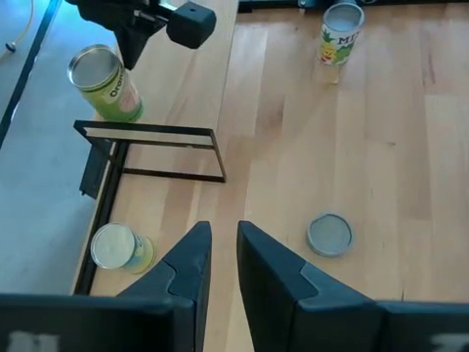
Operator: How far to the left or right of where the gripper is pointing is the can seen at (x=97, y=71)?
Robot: left 13.2 centimetres
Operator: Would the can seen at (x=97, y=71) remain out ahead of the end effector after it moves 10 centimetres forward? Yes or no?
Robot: yes
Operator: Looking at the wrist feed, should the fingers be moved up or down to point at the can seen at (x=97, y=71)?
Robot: up
